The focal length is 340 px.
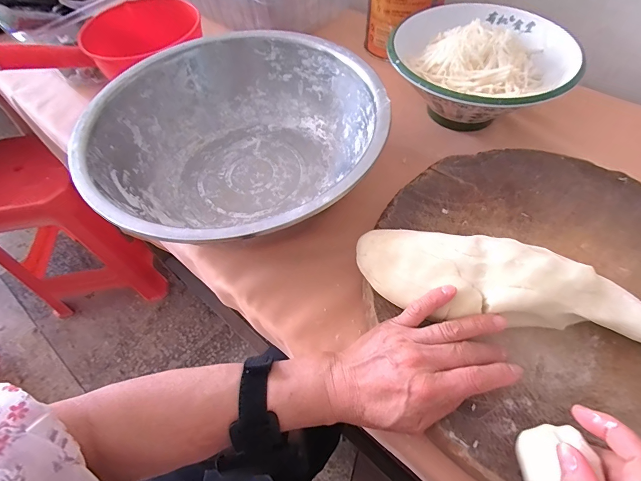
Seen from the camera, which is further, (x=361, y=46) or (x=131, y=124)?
(x=361, y=46)

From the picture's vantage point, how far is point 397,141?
1.577ft

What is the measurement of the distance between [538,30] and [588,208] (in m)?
0.289

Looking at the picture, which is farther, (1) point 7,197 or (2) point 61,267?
(2) point 61,267

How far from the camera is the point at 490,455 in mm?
249

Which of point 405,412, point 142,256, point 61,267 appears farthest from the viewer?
point 61,267

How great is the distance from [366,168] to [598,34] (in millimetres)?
509

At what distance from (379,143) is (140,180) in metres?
0.305

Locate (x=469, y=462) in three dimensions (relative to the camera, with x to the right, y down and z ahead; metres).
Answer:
(0.110, 0.163, 0.250)

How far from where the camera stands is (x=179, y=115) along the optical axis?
500 millimetres

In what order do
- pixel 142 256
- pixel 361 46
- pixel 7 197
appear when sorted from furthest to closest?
pixel 142 256
pixel 7 197
pixel 361 46

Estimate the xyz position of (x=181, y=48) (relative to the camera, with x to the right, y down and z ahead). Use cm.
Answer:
(-18.8, -26.0, 46.0)

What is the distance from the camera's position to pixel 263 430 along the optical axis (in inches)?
10.15

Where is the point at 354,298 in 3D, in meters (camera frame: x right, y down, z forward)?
(0.036, 0.062, 0.359)

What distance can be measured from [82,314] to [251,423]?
118.0cm

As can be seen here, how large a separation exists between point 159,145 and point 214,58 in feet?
0.480

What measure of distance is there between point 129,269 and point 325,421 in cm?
96.0

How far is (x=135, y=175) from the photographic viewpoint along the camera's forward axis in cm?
43.1

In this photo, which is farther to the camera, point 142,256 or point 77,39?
point 142,256

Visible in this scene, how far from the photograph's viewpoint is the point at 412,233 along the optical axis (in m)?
0.305

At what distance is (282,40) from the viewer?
1.539ft

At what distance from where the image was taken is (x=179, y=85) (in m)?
0.481

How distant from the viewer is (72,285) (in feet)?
3.442
